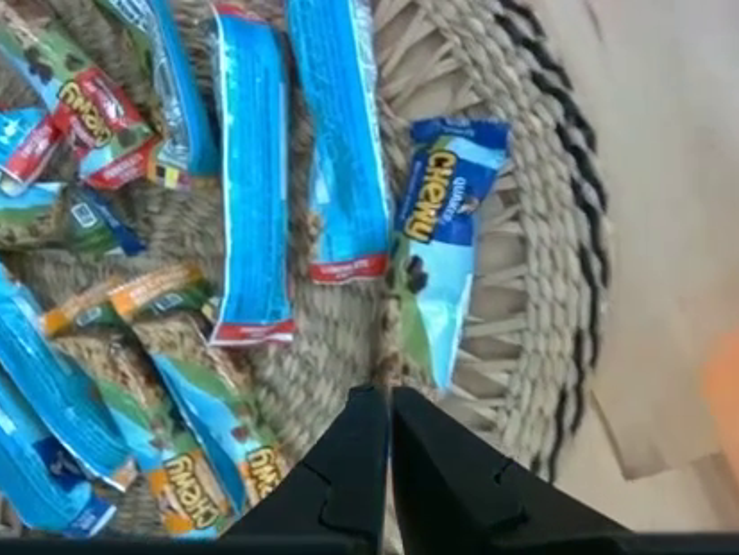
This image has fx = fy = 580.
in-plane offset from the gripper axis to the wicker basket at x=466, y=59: Right by 0.037 metres, up by 0.070 metres.
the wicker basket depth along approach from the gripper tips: 0.145 metres.
